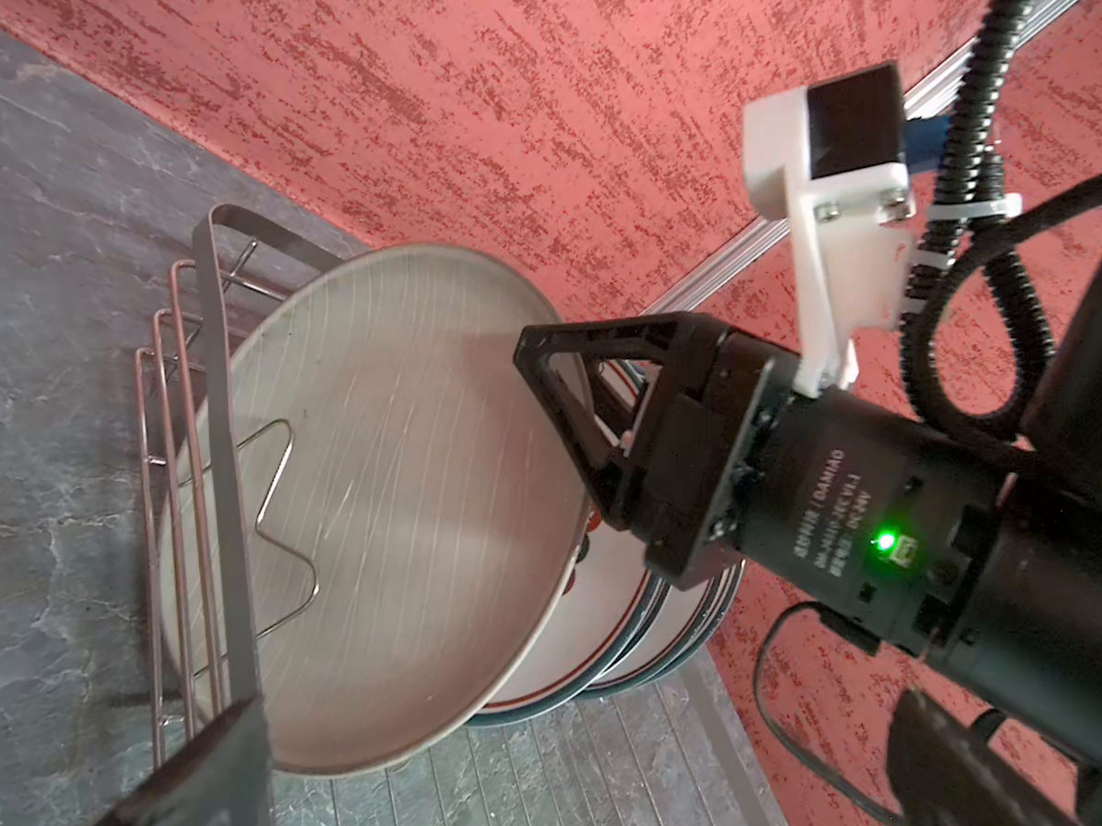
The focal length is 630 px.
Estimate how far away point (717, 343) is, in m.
0.174
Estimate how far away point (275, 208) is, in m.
0.539
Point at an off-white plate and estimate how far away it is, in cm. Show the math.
Location: (428, 497)
Endpoints: (386, 250), (439, 737)
Span in the image = √((439 − 386)² + (737 − 250)²) = 490 px
Real span ≈ 19.7 cm
Depth = focal length × real span ÷ span in the image = 630 × 19.7 ÷ 490 = 25.3 cm
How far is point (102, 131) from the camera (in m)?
0.423
